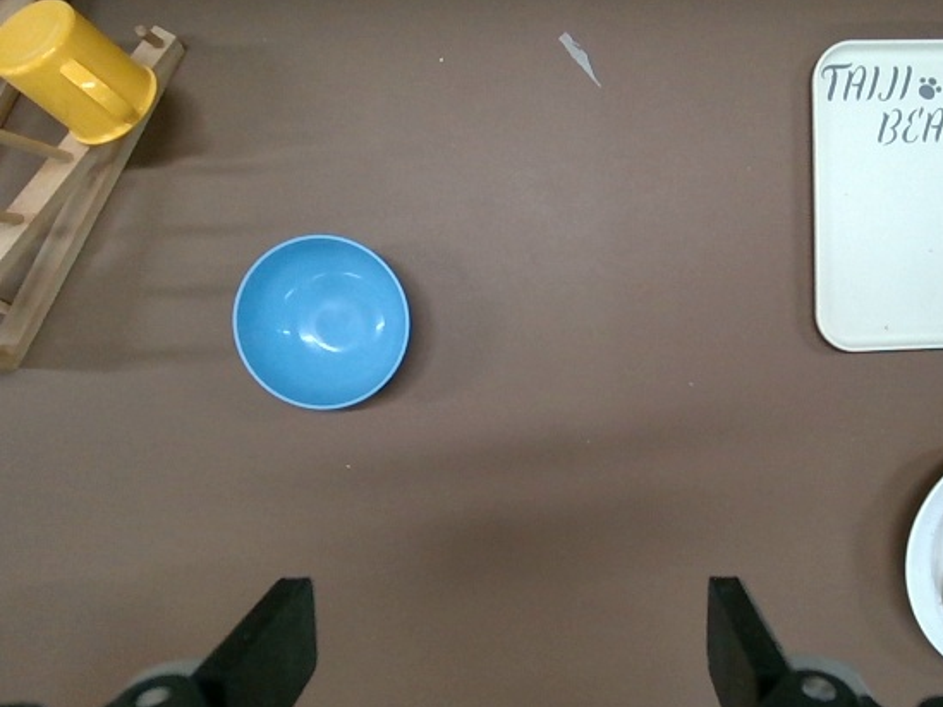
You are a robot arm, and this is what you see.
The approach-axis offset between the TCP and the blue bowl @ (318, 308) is 38.6 cm.
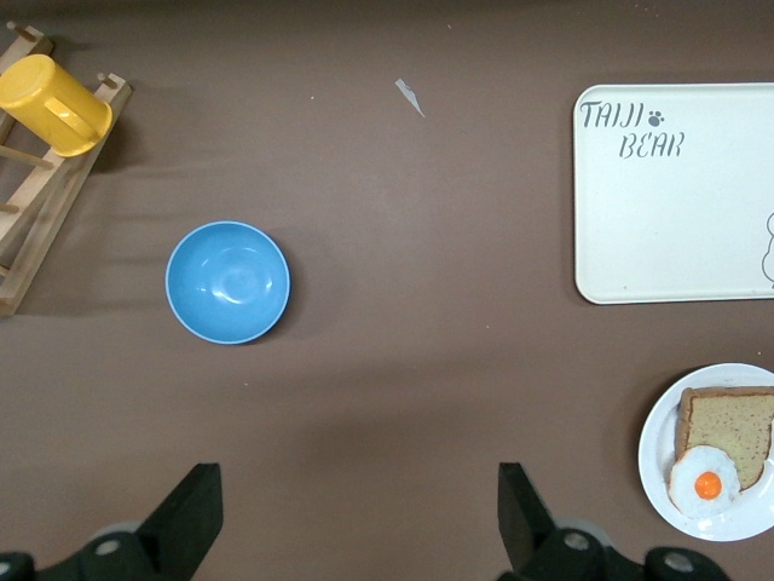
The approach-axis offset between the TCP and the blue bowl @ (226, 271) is 38.7 cm.
